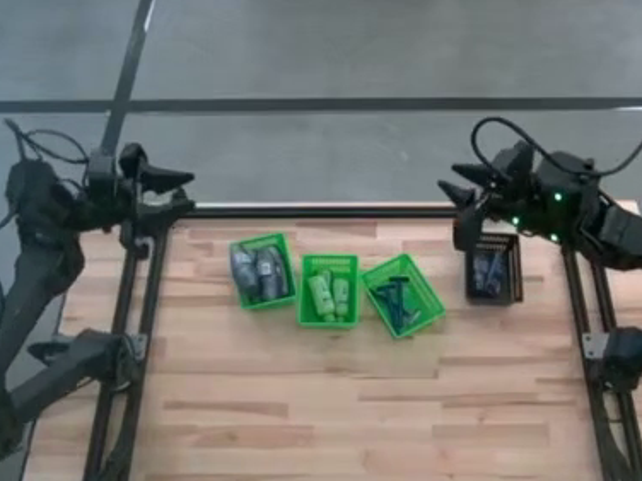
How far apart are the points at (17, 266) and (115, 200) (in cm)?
15.9
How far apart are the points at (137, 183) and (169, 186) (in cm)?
4.5
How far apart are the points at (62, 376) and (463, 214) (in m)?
0.65
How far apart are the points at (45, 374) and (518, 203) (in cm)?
74.0
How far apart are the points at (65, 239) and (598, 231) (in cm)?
70.7
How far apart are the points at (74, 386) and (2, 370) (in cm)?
17.2
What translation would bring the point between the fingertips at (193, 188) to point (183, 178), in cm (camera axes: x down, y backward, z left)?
-1.7, -1.2, 1.9
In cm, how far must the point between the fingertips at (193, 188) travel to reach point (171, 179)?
4.3
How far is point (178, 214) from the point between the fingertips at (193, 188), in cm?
4.5
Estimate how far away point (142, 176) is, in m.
0.80
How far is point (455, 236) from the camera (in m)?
0.76
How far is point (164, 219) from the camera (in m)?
0.77
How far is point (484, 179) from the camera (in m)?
0.81
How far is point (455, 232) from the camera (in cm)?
75.4
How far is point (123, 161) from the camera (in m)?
0.79
